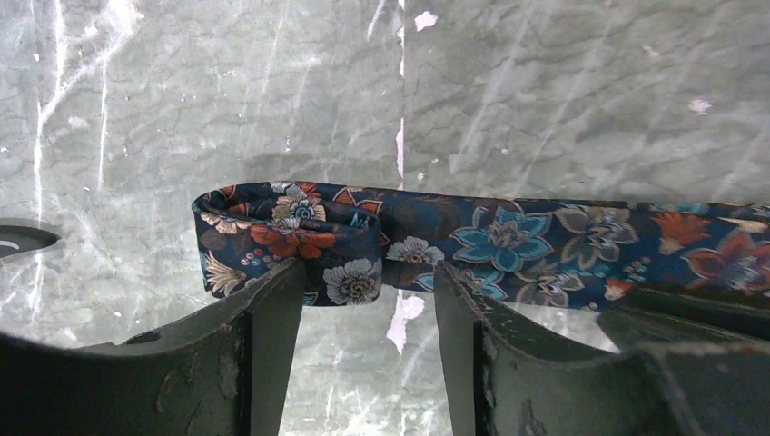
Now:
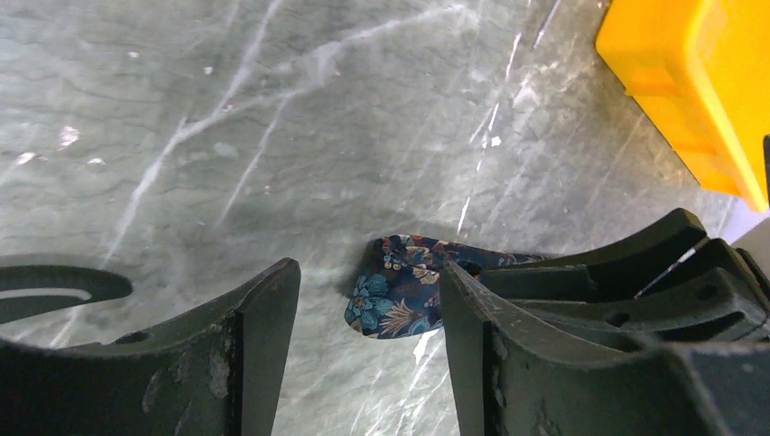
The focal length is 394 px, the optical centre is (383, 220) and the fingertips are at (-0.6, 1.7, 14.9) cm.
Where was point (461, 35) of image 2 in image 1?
out of view
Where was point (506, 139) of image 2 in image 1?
[448, 10]
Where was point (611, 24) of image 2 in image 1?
out of view
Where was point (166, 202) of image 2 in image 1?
[56, 174]
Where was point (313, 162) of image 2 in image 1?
[157, 116]
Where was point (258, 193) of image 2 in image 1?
[119, 156]
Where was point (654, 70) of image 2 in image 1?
out of view
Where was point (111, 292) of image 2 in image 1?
[41, 244]
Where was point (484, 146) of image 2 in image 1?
[401, 35]
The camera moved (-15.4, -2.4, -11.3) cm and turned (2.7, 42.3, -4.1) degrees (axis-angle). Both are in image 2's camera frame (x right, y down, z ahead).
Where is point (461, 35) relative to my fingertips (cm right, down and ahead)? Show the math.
Match in image 1: out of view, so can't triangulate
Depth ≈ 20.0 cm
Right of the camera = (x - centre x) × depth / focal length = (461 - 383) × 20.0 / 394 = 4.0 cm
Down from the camera = (y - centre y) × depth / focal length = (35 - 220) × 20.0 / 394 = -9.4 cm
Offset = (right, down, depth) - fingertips = (4.0, -9.4, 20.0) - (-0.6, 1.7, 14.9) = (4.6, -11.1, 5.1) cm
Is that point where the fingertips would close? no
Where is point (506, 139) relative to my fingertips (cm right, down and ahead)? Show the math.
Match in image 1: (448, 10)
Lens distortion: small
Corrected for the turn = (448, 10) rotated by (-2.7, -42.3, 4.1) degrees = (149, -2)
Shift in x = 149 - 506 = -357 px
Pixels from centre = 149 - 383 = -234 px
Depth = (focal length × move right - pixels from centre × move ahead) / shift = (394 × (-15.4) - (-234) × (-11.3)) / (-357) = (-6067.6 - 2644.2) / (-357) = -8711.8 / (-357) = 24.4 cm
Right of the camera = (x - centre x) × depth / focal length = (506 - 383) × 24.4 / 394 = 7.6 cm
Down from the camera = (y - centre y) × depth / focal length = (139 - 220) × 24.4 / 394 = -5.0 cm
Offset = (right, down, depth) - fingertips = (7.6, -5.0, 24.4) - (-0.6, 1.7, 14.9) = (8.2, -6.7, 9.5) cm
Is that point where the fingertips would close? no
